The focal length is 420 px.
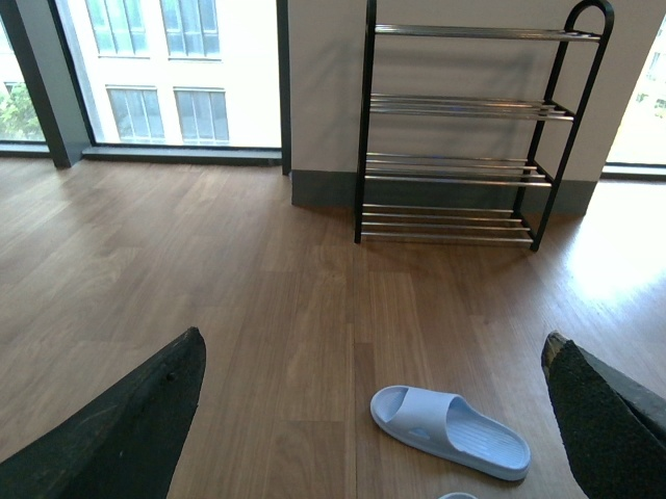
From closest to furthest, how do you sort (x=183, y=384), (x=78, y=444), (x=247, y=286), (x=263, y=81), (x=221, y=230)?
1. (x=78, y=444)
2. (x=183, y=384)
3. (x=247, y=286)
4. (x=221, y=230)
5. (x=263, y=81)

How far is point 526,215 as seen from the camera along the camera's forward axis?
1.370 meters

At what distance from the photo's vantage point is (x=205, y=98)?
182.3 cm

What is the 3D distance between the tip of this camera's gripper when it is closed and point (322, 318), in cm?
77.3

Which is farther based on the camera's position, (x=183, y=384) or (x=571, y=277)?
(x=571, y=277)

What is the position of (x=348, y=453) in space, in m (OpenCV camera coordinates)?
(0.024, 0.298, 0.620)

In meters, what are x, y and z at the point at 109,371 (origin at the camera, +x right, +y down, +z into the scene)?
(-0.399, 0.209, 0.739)

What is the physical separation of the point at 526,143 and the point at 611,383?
1.397m

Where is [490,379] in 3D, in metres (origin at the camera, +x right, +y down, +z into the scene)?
(0.283, 0.222, 0.737)

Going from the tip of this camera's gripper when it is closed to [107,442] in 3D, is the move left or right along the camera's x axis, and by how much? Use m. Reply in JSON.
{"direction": "left", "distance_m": 0.044}

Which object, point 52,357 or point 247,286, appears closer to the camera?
point 52,357

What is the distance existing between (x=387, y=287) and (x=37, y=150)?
1677 millimetres

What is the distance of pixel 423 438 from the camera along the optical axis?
0.612m

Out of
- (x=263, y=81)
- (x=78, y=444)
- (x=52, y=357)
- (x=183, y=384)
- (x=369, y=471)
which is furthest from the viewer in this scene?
(x=263, y=81)

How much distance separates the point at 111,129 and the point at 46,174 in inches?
16.52

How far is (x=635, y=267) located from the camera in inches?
40.95

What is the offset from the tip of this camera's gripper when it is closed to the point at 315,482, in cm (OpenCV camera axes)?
(-3.2, 30.0, 48.1)

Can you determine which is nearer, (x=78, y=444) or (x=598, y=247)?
(x=78, y=444)

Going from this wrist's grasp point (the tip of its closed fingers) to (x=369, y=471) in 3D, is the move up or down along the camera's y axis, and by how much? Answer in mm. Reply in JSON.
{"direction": "down", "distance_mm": 292}

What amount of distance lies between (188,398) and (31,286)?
108.9 centimetres

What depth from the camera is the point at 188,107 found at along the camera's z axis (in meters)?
1.847

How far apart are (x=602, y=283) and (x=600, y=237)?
0.847ft

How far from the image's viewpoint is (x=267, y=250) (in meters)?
1.103

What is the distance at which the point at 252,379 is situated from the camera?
728 millimetres

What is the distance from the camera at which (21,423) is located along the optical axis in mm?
649

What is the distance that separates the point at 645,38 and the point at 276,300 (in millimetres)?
1203

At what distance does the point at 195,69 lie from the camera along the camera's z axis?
1765 mm
